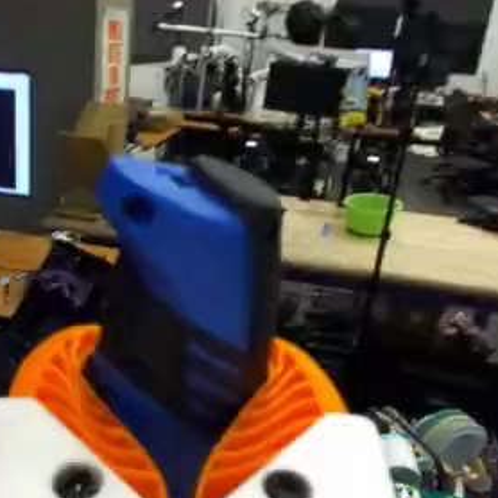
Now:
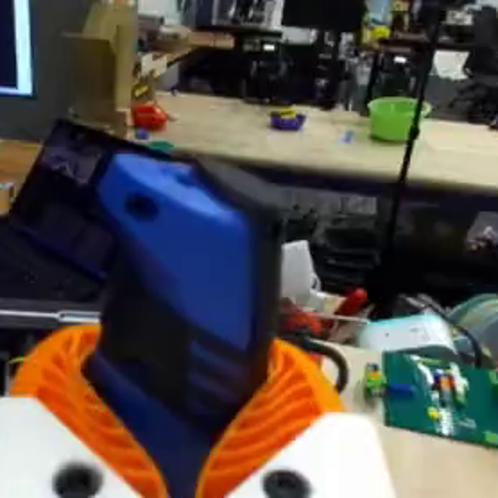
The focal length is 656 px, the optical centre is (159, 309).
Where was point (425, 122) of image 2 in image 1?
[398, 218]
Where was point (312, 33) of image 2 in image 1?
[293, 116]
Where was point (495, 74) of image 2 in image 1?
[466, 155]
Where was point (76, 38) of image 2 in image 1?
[69, 136]
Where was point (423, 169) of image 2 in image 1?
[396, 265]
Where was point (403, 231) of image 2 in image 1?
[378, 321]
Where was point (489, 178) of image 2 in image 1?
[457, 275]
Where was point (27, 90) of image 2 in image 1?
[25, 190]
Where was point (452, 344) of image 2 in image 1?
[415, 466]
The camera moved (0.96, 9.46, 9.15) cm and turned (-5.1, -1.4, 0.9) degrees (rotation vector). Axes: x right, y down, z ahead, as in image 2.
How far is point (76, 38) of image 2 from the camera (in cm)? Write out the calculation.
In image 1: (69, 136)
Lens distortion: small
Corrected for the turn = (69, 136) rotated by (5.1, 1.4, -0.9) degrees = (80, 74)
Parallax in y = 74 - 38 = 36 px
Pixels from centre = 74 - 309 = -235 px
Depth = (focal length * move down - pixels from centre * move ahead) / parallax = (656 * 9.46 - (-235) * 9.15) / 36 = (6205.76 - (-2150.25)) / 36 = 8356.01 / 36 = 232.1 cm
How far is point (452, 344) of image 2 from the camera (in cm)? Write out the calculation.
In image 1: (415, 466)
Lens distortion: small
Corrected for the turn = (415, 466) rotated by (5.1, 1.4, -0.9) degrees = (431, 403)
Parallax in y = 403 - 344 = 59 px
Pixels from centre = 403 - 309 = 94 px
Depth = (focal length * move down - pixels from centre * move ahead) / parallax = (656 * 9.46 - 94 * 9.15) / 59 = (6205.76 - 860.1) / 59 = 5345.66 / 59 = 90.6 cm
